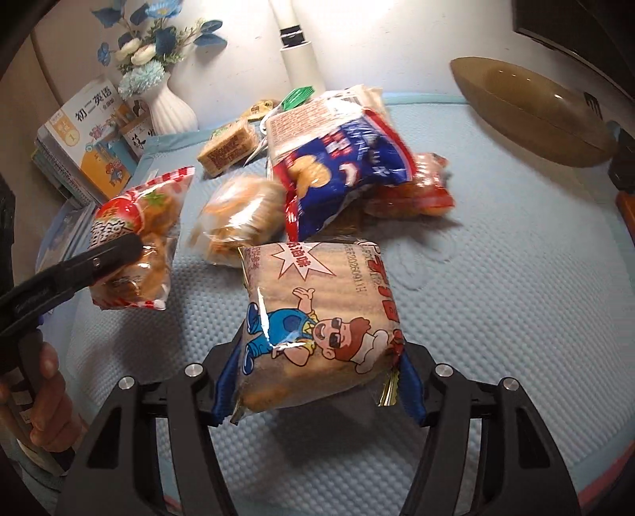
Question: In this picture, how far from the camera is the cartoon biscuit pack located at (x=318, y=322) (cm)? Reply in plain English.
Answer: Looks like 9.4 cm.

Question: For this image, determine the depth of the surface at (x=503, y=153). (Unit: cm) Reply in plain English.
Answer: I'd say 19.9 cm.

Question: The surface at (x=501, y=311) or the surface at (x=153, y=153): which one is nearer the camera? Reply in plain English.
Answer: Going with the surface at (x=501, y=311).

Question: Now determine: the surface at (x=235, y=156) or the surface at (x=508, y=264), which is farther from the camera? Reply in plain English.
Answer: The surface at (x=235, y=156) lies farther out.

